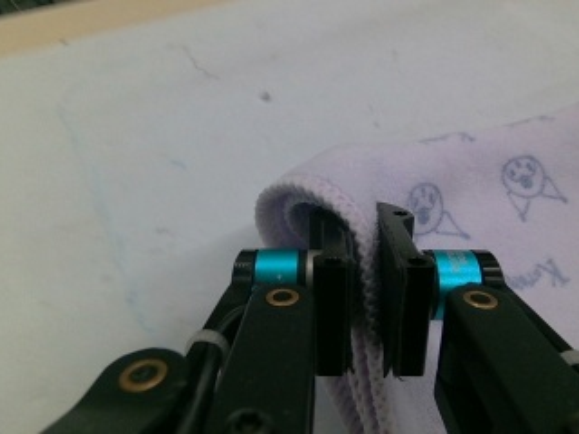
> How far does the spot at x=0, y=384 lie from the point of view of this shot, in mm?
130
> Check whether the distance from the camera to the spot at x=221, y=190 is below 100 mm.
No
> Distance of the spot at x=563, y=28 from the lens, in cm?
24.6
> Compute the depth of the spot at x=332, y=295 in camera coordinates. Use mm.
80
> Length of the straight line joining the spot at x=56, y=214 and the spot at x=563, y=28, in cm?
31.3
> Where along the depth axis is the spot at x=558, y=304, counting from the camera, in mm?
136
